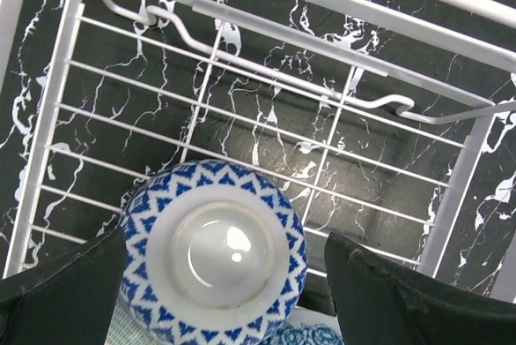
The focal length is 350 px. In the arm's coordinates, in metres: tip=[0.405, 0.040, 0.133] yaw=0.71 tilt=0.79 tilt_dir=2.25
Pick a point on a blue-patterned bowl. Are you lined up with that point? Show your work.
Blue-patterned bowl: pixel (213, 278)
Spot straight below the gripper: (223, 235)
Offset right in the picture ≈ -0.005 m
Offset up in the picture ≈ -0.020 m
Picture right, in the arm's axes = (cos(yaw), sin(yaw)) = (cos(0.71), sin(0.71)) = (0.758, 0.652)
Picture up, in the arm's axes = (-sin(yaw), cos(yaw)) = (-0.652, 0.758)
Move = offset right * picture right + offset up * picture up = -0.005 * (0.758, 0.652) + (-0.020) * (-0.652, 0.758) = (0.009, -0.018) m
New position = tip + move = (0.405, 0.040) + (0.009, -0.018) = (0.414, 0.022) m
Length of the move = sqrt(0.009^2 + (-0.018)^2) = 0.02012 m
Lined up (within 0.02 m)? 0.02012 >= 0.02, so no
